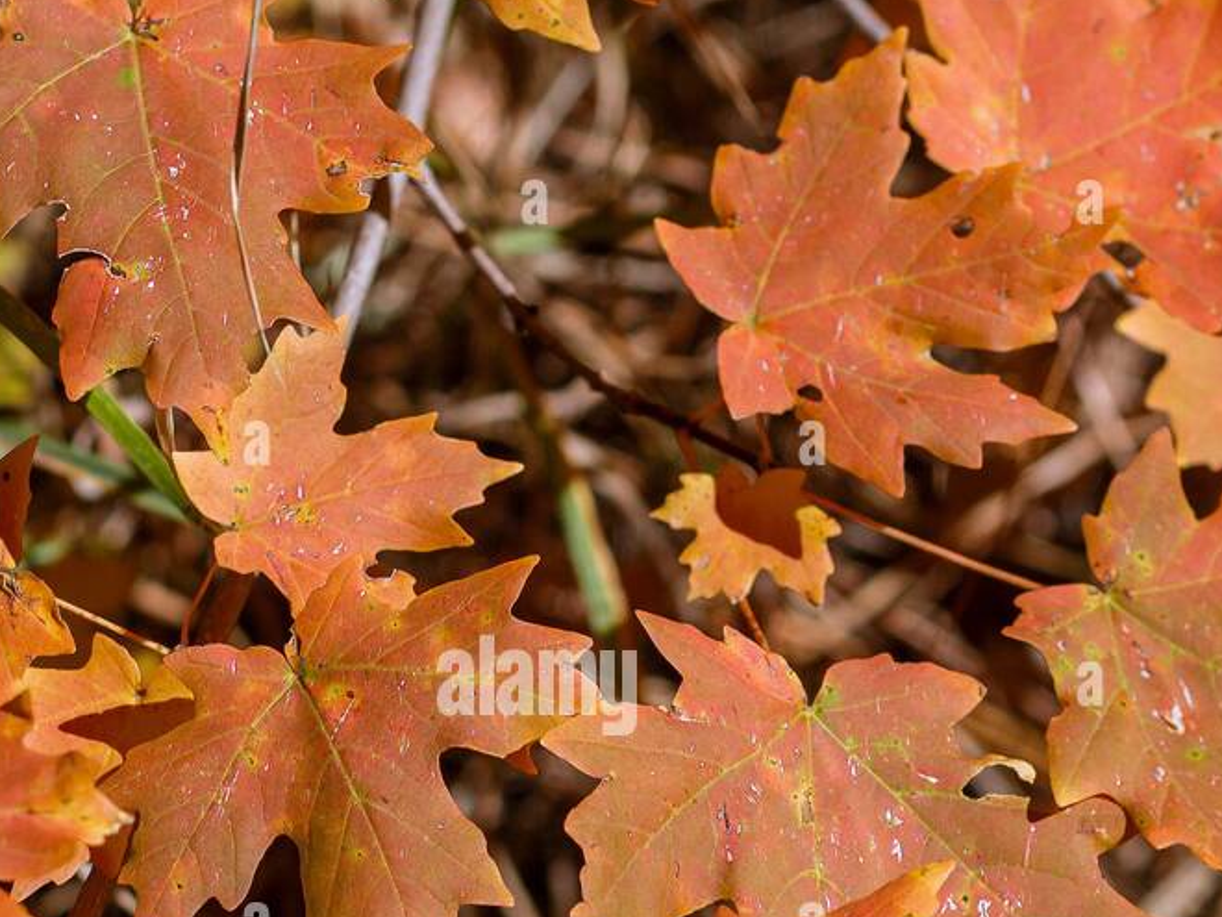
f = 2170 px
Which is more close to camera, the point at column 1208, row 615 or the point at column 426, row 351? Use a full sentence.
Of the point at column 426, row 351 and the point at column 1208, row 615, the one nearer the lens is the point at column 1208, row 615.
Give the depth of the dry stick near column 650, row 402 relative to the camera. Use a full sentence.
The z-distance from the camera to the dry stick near column 650, row 402 is 35.1 centimetres.
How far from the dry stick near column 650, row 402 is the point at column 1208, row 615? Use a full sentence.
Measured point to point, the point at column 1208, row 615 and the dry stick near column 650, row 402 are 9.4 centimetres apart.
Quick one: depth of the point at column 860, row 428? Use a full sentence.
The camera depth at the point at column 860, row 428 is 32.4 centimetres.
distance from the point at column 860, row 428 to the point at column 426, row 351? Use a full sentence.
Measured point to point, the point at column 860, row 428 and the point at column 426, row 351 are 19.9 centimetres apart.
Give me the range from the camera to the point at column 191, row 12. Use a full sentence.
The camera depth at the point at column 191, row 12 is 31.3 centimetres.
